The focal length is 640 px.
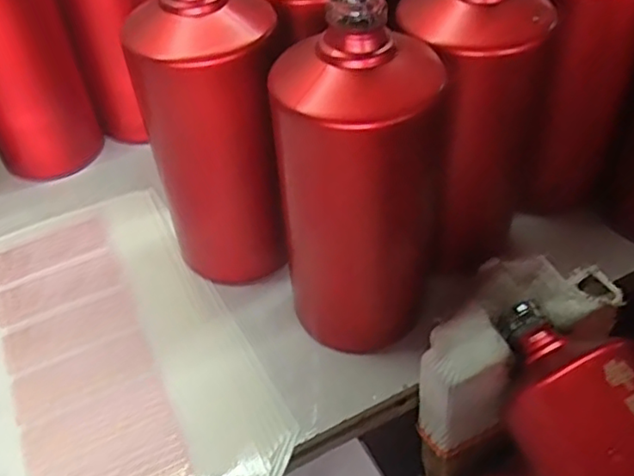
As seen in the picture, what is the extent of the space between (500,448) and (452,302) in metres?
0.09

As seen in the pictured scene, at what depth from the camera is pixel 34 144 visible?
1.637ft

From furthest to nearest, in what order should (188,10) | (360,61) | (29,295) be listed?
(29,295) > (188,10) > (360,61)

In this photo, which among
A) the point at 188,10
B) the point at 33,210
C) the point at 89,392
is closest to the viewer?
the point at 188,10

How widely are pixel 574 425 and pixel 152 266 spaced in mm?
280

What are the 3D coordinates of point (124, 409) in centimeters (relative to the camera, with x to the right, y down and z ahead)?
(-10.8, 9.6, 36.1)

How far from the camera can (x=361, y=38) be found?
0.27 metres

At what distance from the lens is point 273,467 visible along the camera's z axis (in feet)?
1.10

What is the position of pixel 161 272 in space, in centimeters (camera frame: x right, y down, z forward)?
(-10.6, 2.3, 43.7)

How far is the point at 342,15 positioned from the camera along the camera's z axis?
0.880ft

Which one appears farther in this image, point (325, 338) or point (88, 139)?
point (88, 139)

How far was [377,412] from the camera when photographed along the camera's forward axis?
36.7 cm

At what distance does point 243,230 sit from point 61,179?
200mm

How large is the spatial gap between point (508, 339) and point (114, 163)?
1.106ft

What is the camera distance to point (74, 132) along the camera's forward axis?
508mm

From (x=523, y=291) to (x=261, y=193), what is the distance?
16.6 cm

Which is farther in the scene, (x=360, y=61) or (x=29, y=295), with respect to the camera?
(x=29, y=295)

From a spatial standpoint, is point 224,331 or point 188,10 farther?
point 224,331

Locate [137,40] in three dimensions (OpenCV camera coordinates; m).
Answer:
(-0.090, -0.099, 0.323)

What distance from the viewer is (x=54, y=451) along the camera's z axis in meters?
0.35

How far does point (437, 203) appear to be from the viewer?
371 mm

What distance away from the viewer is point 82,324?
40.2 centimetres

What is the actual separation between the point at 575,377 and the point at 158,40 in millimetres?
264
